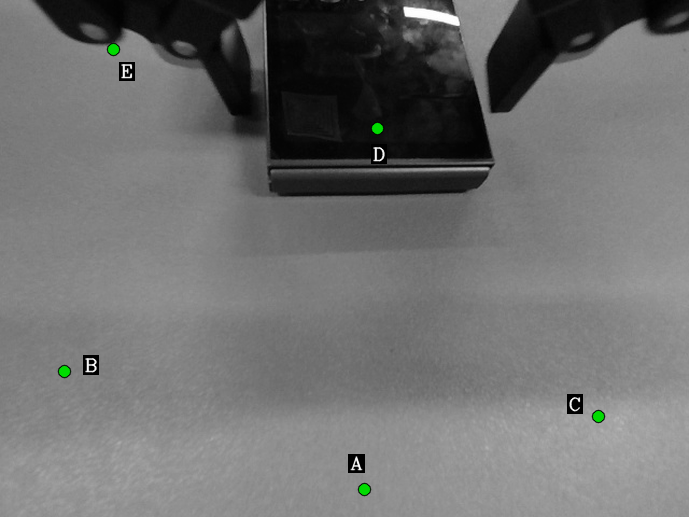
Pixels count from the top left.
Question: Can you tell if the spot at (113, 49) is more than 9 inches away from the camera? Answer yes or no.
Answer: no

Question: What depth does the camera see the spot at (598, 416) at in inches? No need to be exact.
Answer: ~5 inches

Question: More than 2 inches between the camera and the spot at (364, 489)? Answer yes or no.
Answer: yes

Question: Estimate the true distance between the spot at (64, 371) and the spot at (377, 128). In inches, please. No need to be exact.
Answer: ~4 inches

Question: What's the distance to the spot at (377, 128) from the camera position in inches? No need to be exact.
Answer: ~5 inches

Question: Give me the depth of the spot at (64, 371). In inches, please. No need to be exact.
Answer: ~4 inches

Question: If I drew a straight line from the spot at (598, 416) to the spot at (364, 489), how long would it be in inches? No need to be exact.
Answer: ~3 inches

